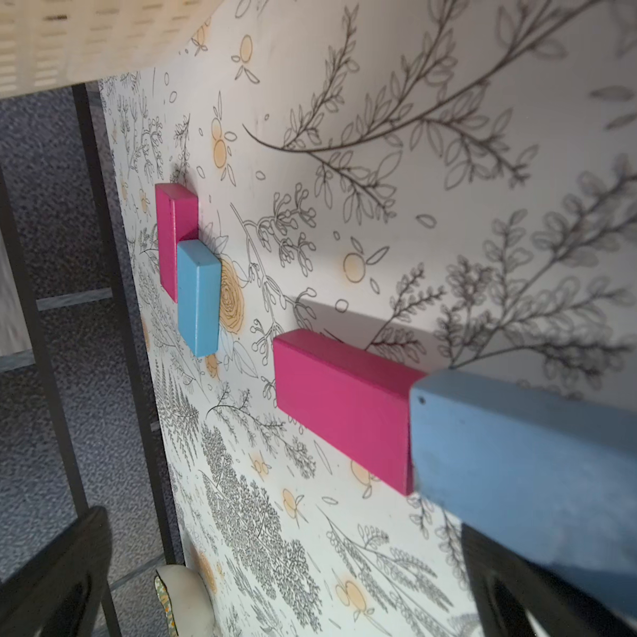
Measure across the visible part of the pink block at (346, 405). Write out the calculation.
True size ~ 3.1 cm
Edges: (332, 444), (366, 352)
Size in pixels = sqrt((366 - 332)**2 + (444 - 352)**2) = 98 px
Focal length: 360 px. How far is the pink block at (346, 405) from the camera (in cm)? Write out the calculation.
Distance from the camera = focal length * true size / size in pixels = 360 * 3.1 / 98 = 11.4 cm
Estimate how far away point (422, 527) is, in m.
0.117
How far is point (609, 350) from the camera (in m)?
0.069
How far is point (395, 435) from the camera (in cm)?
9.7
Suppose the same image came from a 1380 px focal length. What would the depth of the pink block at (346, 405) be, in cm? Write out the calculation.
Distance from the camera = focal length * true size / size in pixels = 1380 * 3.1 / 98 = 43.7 cm
